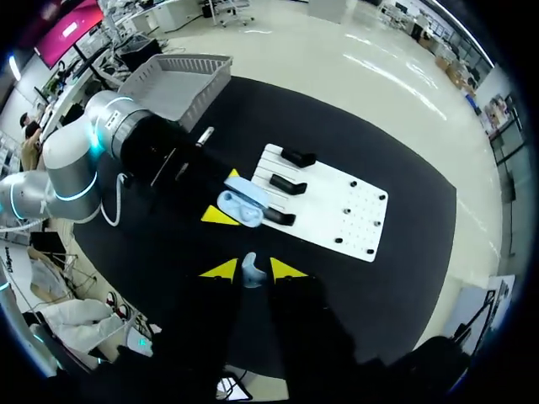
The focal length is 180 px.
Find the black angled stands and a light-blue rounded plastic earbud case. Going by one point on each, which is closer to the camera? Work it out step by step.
Black angled stands: at (297, 157), depth ≈ 32.6 cm
Light-blue rounded plastic earbud case: at (239, 206), depth ≈ 17.6 cm
Comparison: 17.6 < 32.6
Closer: light-blue rounded plastic earbud case
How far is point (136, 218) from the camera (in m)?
0.335
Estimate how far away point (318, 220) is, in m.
0.321
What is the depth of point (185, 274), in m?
0.306
